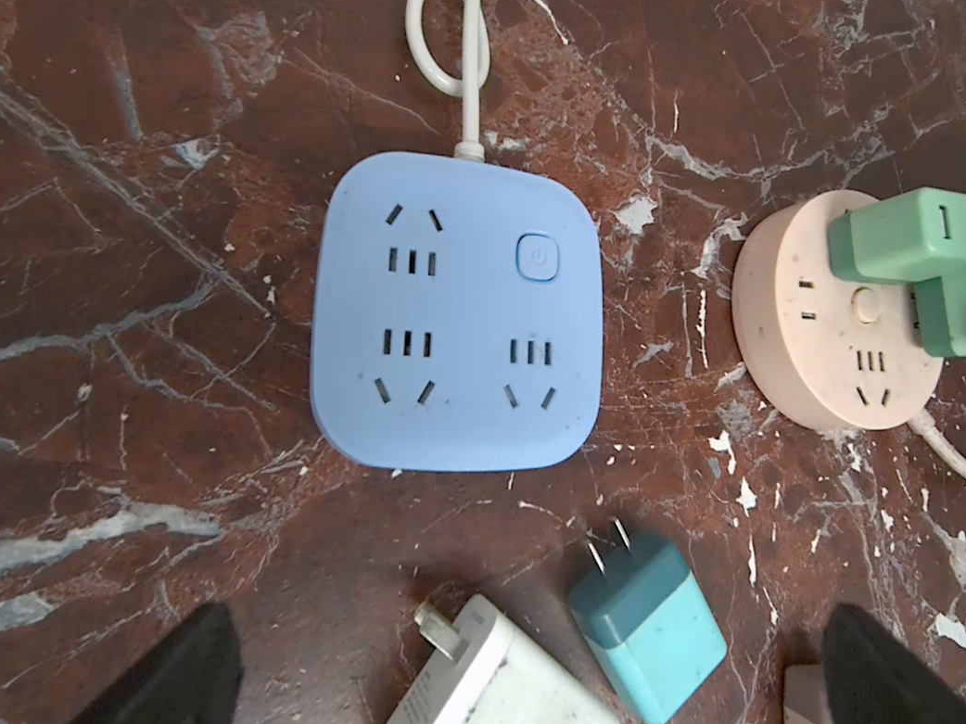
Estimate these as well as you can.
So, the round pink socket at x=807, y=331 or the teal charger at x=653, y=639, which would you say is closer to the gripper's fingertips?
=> the teal charger
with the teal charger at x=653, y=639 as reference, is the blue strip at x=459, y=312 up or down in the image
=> up
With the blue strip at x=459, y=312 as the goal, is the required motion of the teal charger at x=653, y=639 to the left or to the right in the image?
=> left
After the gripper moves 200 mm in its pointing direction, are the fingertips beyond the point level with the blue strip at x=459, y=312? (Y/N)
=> Y
